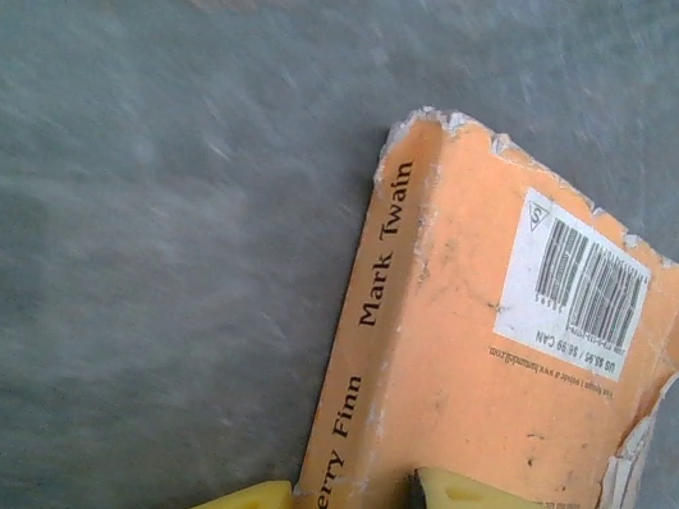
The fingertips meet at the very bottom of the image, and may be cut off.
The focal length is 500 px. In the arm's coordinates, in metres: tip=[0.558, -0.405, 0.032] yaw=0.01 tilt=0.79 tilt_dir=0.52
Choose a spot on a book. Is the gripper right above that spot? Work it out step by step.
Book: pixel (491, 358)
Where the gripper would land: (350, 494)
Error right in the picture: about 0.031 m
Error up in the picture: about 0.023 m
Picture right, in the arm's axes = (cos(yaw), sin(yaw)) = (cos(0.01), sin(0.01)) = (1.000, 0.010)
Picture up, in the arm's axes = (-sin(yaw), cos(yaw)) = (-0.010, 1.000)
Move = error right * picture right + error up * picture up = 0.031 * (1.000, 0.010) + 0.023 * (-0.010, 1.000) = (0.031, 0.023) m
Goal = tip + move = (0.558, -0.405) + (0.031, 0.023) = (0.589, -0.382) m
Distance to move = sqrt(0.031^2 + 0.023^2) = 0.039 m
Lined up (within 0.02 m)? 0.039 >= 0.02, so no
